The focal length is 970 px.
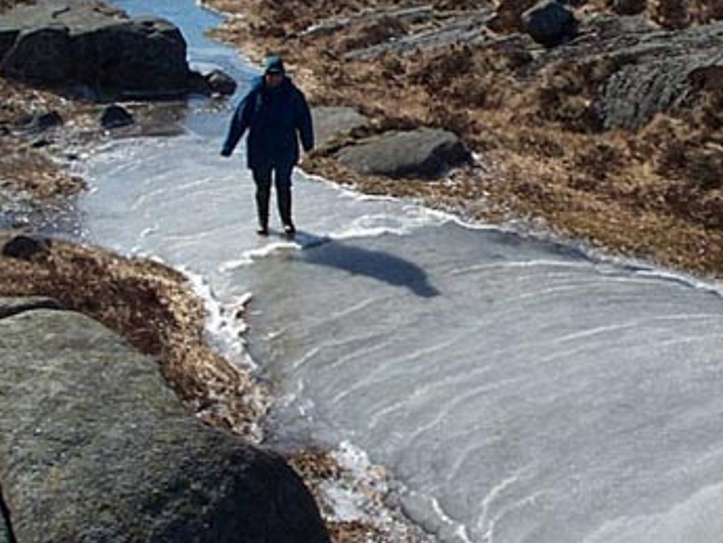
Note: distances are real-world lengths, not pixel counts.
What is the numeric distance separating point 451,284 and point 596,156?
847cm

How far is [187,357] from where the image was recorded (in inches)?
559

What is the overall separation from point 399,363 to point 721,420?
4.55 m

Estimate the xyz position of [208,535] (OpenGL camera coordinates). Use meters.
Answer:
(-1.05, -1.82, -6.78)

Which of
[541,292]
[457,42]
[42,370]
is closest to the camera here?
[42,370]

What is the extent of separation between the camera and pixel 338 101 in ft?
92.4

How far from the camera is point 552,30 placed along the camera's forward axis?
31.5 m

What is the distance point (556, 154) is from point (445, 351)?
11.0 m

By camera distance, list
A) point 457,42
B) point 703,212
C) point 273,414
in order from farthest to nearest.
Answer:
point 457,42, point 703,212, point 273,414

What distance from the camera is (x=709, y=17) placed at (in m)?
29.6

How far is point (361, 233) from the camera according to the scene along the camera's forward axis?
1896cm

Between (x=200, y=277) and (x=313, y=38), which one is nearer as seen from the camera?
(x=200, y=277)

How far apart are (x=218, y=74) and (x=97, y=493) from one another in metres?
26.4

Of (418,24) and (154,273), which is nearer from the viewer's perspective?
(154,273)

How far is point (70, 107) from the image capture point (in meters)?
28.4

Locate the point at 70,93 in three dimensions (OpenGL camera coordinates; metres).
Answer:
(-8.73, 5.37, -29.74)

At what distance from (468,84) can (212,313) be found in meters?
16.3

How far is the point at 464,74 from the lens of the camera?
3089cm

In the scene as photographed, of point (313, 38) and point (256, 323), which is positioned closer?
point (256, 323)

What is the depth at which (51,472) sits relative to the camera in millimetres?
7004

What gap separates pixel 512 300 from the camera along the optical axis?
16.1m

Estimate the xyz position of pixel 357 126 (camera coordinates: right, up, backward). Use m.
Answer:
(-0.09, 3.73, -24.93)

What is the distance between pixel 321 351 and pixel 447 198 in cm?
733
